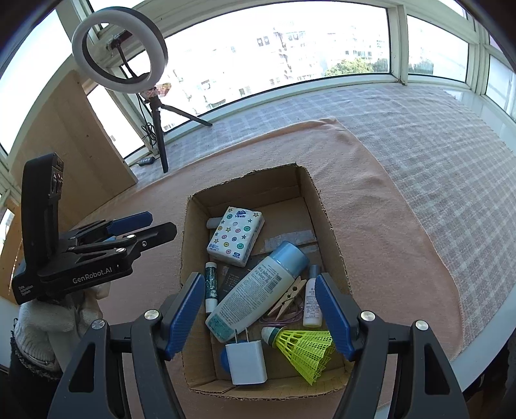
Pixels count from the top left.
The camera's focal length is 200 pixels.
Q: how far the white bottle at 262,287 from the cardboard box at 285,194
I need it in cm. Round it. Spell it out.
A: Fourteen centimetres
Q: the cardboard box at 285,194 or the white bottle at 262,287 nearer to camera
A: The white bottle
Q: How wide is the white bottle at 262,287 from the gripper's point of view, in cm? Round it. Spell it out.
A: Four centimetres
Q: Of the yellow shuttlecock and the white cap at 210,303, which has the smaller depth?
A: The yellow shuttlecock
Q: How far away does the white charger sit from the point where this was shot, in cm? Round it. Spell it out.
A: Sixteen centimetres
